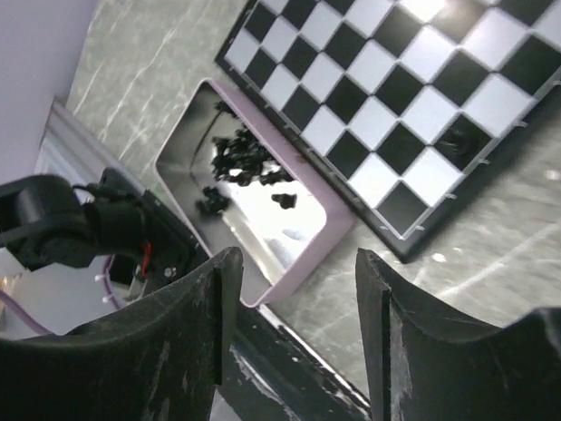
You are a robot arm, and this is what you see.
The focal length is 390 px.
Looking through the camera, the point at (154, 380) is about 70 mm away.
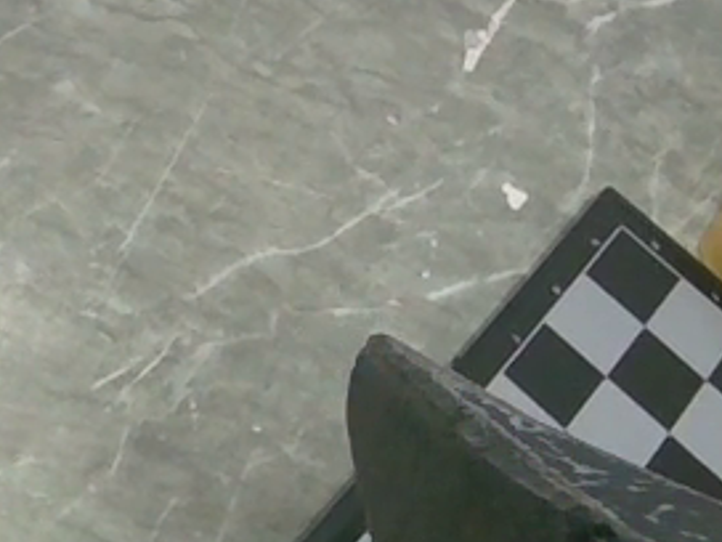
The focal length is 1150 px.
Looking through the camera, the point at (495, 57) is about 570 mm away.
